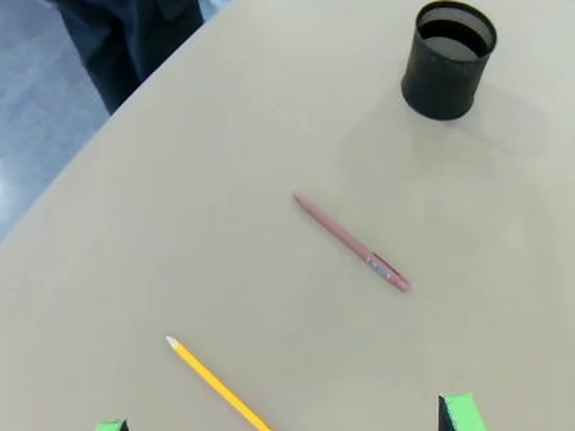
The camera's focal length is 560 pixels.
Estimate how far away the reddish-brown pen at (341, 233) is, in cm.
53.7
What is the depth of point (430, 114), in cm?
56.1
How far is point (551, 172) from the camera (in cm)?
53.7
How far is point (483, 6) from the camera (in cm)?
62.0
